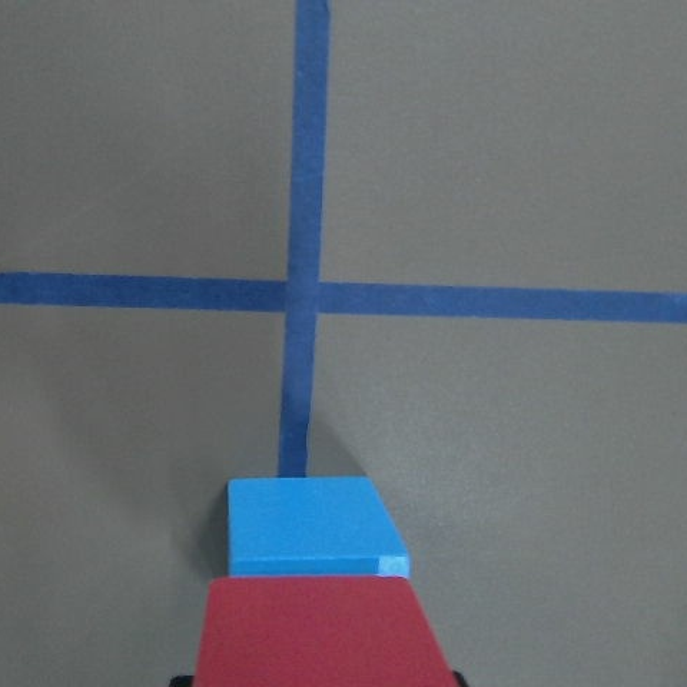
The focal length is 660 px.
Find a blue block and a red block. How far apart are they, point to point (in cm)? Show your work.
Blue block: pixel (309, 525), depth ≈ 19.3 cm
Red block: pixel (318, 629), depth ≈ 14.3 cm
Offset across the image ≈ 0.9 cm
Depth offset = 19.3 - 14.3 = 5.0 cm
Total distance = sqrt(offset across the image^2 + depth offset^2) = sqrt(0.9^2 + 5.0^2) = 5.1 cm
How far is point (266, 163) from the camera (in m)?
0.199
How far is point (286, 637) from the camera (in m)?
0.140
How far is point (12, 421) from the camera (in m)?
0.213
